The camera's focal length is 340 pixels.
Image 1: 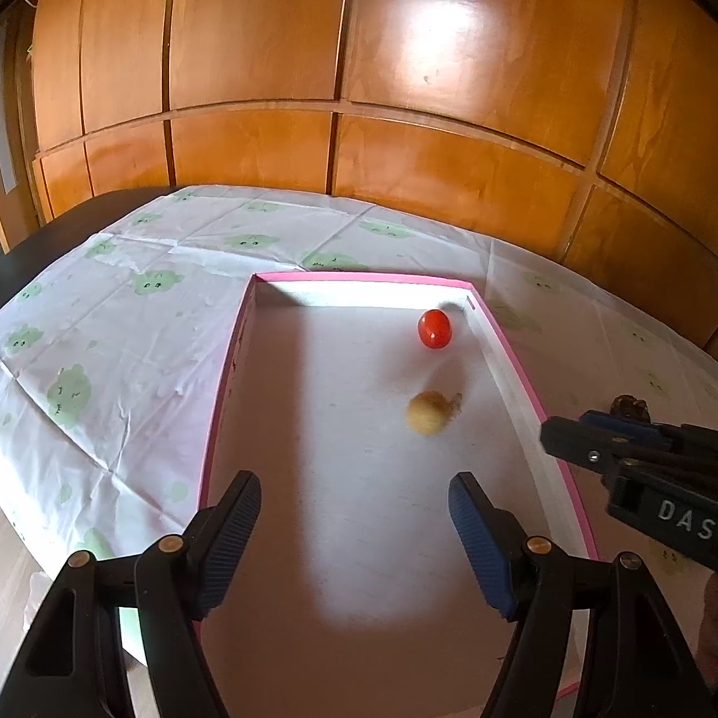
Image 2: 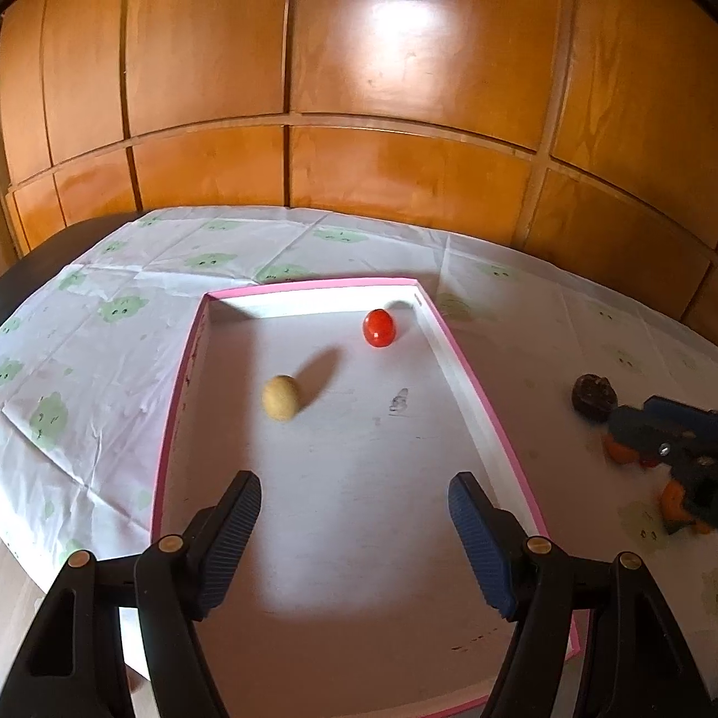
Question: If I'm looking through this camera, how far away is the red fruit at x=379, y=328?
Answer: about 0.251 m

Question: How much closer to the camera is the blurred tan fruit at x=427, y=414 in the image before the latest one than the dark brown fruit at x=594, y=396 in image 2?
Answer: 0.043 m

